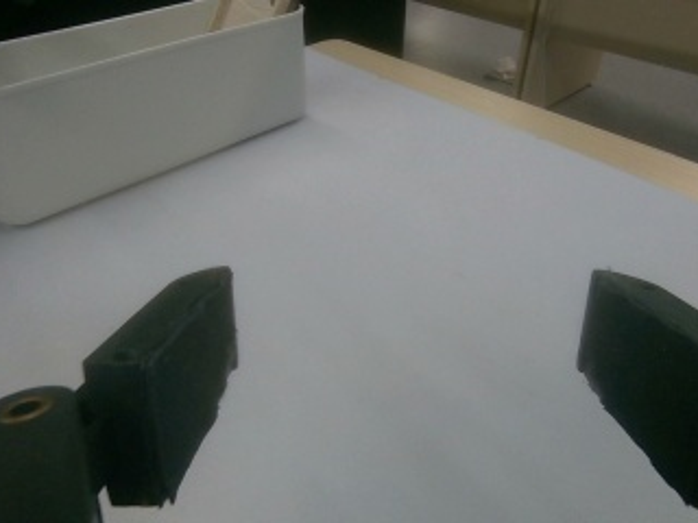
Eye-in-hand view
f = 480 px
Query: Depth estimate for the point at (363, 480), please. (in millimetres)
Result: 198 mm.
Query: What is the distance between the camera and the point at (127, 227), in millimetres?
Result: Depth: 336 mm.
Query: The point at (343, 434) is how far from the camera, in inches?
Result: Roughly 8.4 in.
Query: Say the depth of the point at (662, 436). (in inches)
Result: 2.9 in.
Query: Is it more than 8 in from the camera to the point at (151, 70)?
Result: Yes.
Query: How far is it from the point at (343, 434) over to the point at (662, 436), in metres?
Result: That's roughly 0.157 m.
